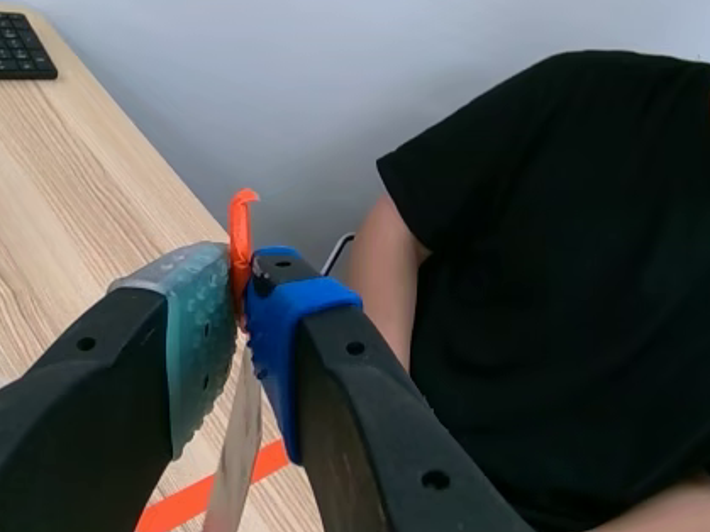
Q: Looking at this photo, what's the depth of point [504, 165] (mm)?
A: 678 millimeters.
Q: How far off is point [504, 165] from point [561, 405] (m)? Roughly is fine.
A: 0.25 meters.
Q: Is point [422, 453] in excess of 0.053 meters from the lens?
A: Yes.
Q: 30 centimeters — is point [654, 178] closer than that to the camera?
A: No.
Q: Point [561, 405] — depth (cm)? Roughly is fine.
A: 67 centimeters.
